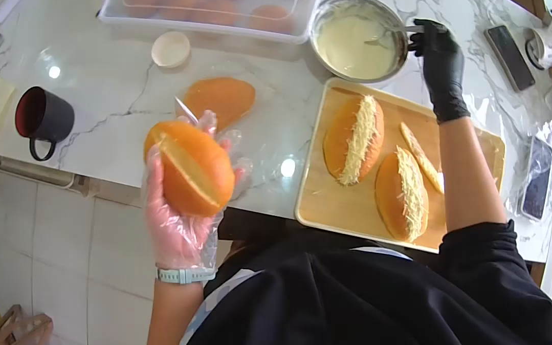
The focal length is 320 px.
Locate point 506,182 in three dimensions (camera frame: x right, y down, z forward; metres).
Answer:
(0.439, 0.010, 0.487)

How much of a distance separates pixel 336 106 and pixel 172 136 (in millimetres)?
245

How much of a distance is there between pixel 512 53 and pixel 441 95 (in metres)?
0.345

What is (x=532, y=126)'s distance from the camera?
49.2cm

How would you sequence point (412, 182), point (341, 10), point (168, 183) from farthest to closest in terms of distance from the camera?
point (341, 10) > point (412, 182) > point (168, 183)

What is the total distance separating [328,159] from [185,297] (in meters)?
0.277

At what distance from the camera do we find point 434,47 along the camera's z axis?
355mm

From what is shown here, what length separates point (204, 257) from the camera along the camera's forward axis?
35.4cm

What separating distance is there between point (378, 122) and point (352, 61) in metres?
0.109

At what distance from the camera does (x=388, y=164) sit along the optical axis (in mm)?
452

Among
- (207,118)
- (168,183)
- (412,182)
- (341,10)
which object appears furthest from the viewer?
(341,10)

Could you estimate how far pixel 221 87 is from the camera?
0.471 meters

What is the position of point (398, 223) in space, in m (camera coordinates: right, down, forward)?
(0.182, 0.074, 0.440)

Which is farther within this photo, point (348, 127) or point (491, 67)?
point (491, 67)

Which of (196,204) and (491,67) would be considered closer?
(196,204)

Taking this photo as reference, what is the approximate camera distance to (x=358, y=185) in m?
0.468

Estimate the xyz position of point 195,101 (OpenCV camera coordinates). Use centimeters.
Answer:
(-12.4, -11.0, 46.5)

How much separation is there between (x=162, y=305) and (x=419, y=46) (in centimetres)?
48.5

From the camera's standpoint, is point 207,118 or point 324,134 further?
point 324,134

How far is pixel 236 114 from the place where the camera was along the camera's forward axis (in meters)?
0.478

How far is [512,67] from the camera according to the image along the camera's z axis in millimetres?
484

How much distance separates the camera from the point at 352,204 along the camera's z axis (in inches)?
18.62

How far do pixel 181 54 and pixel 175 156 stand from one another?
0.218 m
